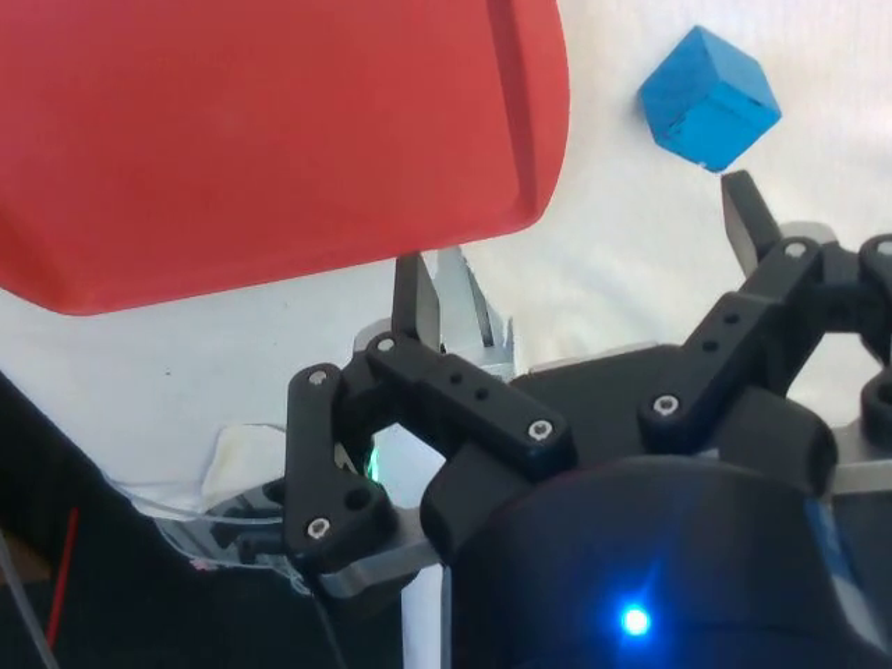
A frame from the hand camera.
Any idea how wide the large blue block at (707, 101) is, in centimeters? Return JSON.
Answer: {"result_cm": 7.3}
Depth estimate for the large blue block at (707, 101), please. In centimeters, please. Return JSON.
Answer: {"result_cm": 44.9}
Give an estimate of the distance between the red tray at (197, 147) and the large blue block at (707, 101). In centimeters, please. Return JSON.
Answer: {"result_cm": 29.3}
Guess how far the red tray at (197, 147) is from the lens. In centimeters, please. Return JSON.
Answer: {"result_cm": 51.1}
